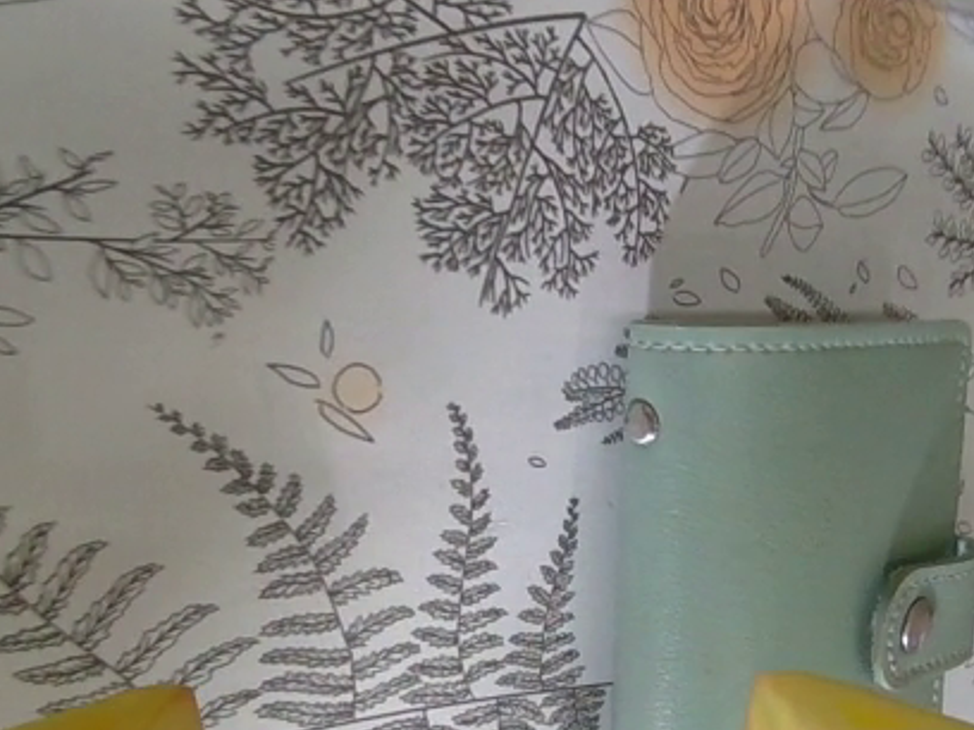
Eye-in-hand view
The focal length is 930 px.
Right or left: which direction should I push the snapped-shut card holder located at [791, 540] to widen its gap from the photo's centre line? Right.
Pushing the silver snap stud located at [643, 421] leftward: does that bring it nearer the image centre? Yes.
